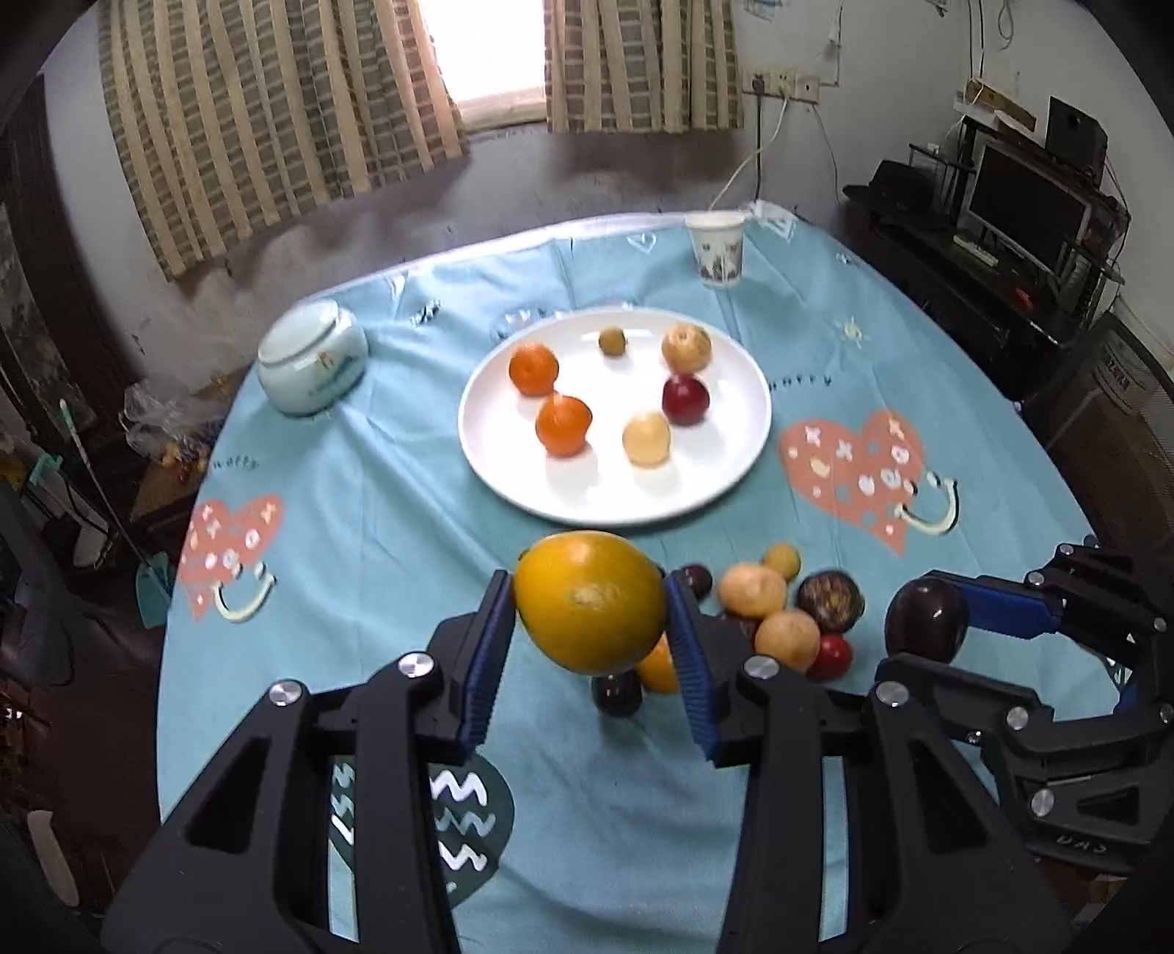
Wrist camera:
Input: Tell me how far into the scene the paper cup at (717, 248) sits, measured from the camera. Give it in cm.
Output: 46.2 centimeters.
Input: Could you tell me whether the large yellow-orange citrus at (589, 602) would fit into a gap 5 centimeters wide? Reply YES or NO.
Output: YES.
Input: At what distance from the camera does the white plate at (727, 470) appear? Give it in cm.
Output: 31.6 centimeters.
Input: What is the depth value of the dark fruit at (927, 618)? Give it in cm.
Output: 9.5 centimeters.
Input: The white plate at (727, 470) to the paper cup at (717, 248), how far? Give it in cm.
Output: 29.6 centimeters.
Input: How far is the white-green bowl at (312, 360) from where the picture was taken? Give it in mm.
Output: 390 millimeters.
